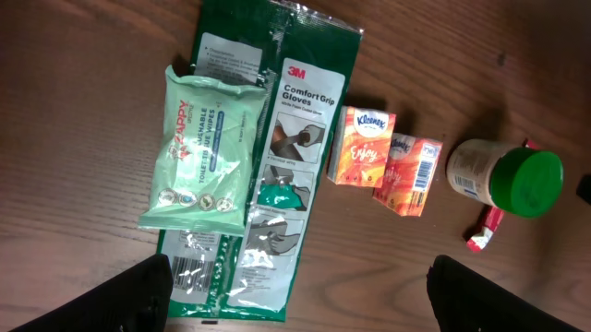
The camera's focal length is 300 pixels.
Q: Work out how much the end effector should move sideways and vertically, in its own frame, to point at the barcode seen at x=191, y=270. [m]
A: 0.10 m left, 0.13 m down
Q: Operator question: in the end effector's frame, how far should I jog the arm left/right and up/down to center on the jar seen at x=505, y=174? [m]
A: 0.19 m right, 0.06 m down
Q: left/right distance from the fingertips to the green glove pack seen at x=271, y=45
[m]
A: 0.02 m left
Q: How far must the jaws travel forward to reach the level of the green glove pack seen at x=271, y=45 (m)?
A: approx. 0.20 m
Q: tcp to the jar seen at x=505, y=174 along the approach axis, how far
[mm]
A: approx. 173 mm
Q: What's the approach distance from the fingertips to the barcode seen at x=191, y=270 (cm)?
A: approx. 13 cm
